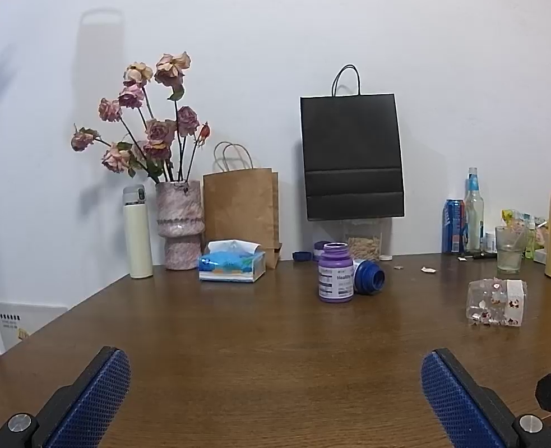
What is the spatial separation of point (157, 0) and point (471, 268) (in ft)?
4.04

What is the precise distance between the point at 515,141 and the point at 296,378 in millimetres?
1092

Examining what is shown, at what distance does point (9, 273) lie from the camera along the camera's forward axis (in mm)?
1023

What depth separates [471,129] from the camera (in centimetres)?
94.7

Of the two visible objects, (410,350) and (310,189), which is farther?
(310,189)

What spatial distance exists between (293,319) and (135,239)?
484 mm

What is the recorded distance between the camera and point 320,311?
0.56 meters

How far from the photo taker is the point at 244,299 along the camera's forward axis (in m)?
0.64

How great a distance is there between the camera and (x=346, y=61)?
935 mm

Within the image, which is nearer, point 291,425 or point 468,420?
point 468,420

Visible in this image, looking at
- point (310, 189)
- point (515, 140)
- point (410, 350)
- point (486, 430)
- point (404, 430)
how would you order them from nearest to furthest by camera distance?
point (486, 430) → point (404, 430) → point (410, 350) → point (310, 189) → point (515, 140)

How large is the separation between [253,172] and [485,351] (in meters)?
0.71

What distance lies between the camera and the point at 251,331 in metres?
0.49

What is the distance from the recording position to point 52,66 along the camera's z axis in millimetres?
946

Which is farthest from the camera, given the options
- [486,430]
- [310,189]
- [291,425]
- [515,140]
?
[515,140]

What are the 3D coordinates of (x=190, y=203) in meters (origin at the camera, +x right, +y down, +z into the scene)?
(-0.221, -0.054, 0.888)

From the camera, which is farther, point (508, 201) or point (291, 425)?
point (508, 201)

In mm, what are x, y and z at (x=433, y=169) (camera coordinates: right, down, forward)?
(476, -171, 966)

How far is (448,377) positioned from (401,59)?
106.1 cm

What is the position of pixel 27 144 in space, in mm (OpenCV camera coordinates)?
(-879, -298, 975)

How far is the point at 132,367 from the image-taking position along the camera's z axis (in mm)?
370

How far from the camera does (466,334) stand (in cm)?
41.2

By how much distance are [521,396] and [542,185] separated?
3.463 feet
